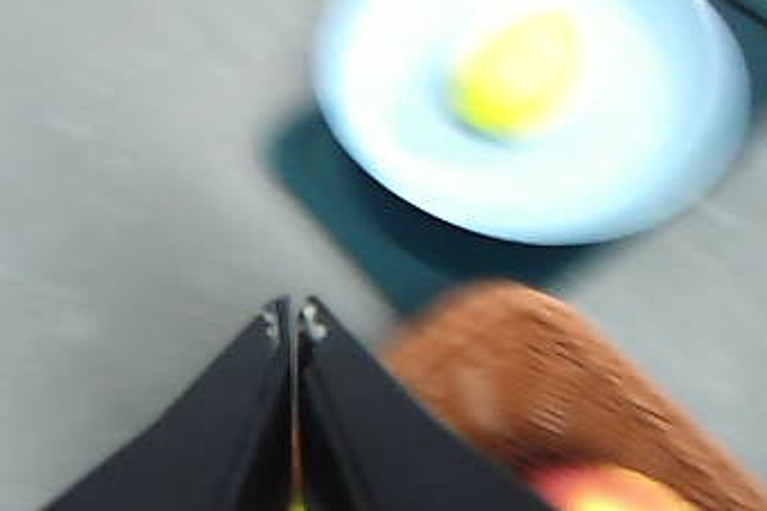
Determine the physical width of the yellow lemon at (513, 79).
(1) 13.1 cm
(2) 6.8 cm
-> (2) 6.8 cm
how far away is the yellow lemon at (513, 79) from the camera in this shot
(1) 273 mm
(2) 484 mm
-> (2) 484 mm
